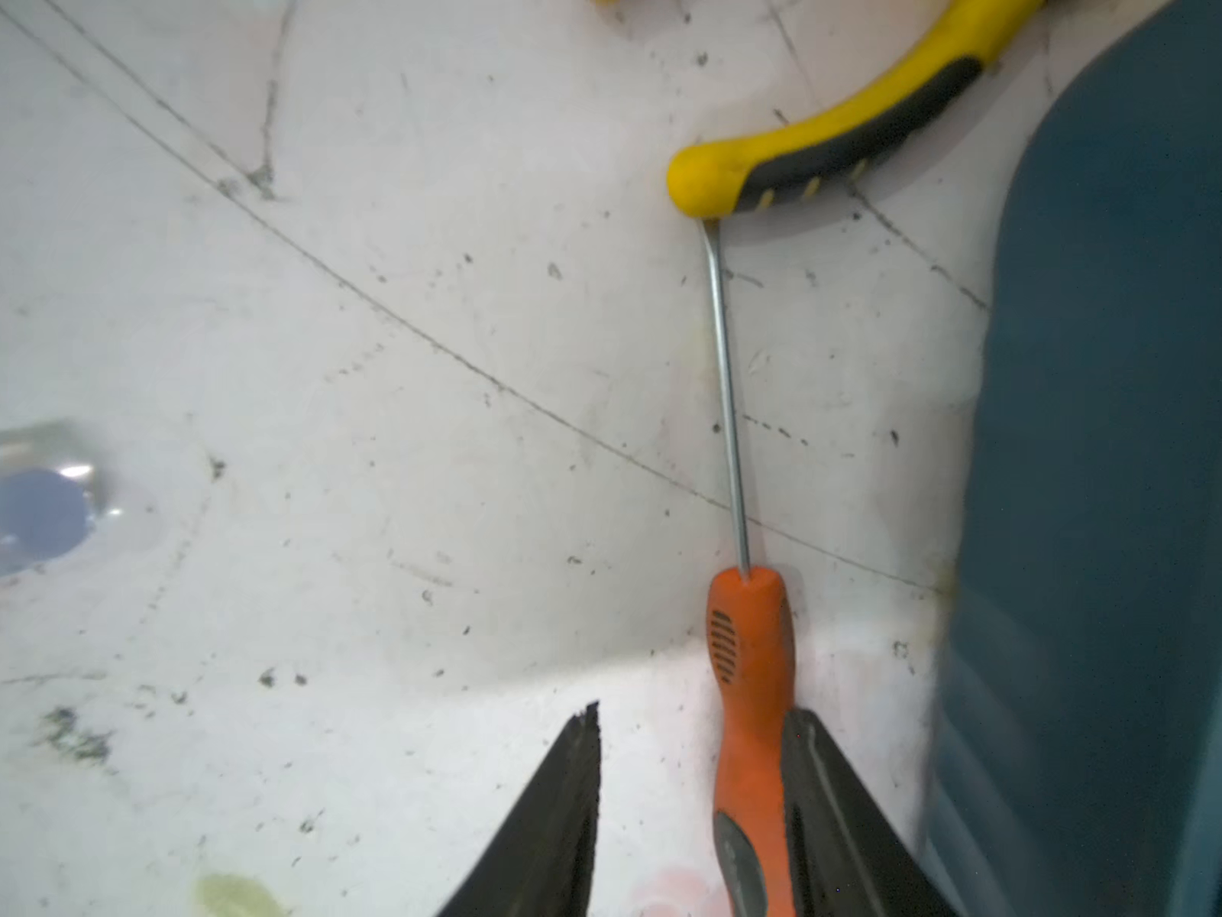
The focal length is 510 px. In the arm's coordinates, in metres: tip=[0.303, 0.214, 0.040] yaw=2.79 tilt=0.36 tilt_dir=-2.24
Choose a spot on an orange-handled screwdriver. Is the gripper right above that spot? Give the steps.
Orange-handled screwdriver: at (751, 674)
Going straight down, the gripper lands at: (675, 664)
Offset right in the picture: about 0.015 m
Offset up in the picture: about 0.005 m
Picture right, in the arm's axes = (cos(yaw), sin(yaw)) = (cos(2.79), sin(2.79)) = (-0.939, 0.344)
Picture up, in the arm's axes = (-sin(yaw), cos(yaw)) = (-0.344, -0.939)
Move = offset right * picture right + offset up * picture up = 0.015 * (-0.939, 0.344) + 0.005 * (-0.344, -0.939) = (-0.016, 0.000) m
Goal = tip + move = (0.303, 0.214) + (-0.016, 0.000) = (0.287, 0.214) m
Distance to move = sqrt((-0.016)^2 + 0.000^2) = 0.016 m
Lined up (within 0.02 m)? 0.016 < 0.02, so yes
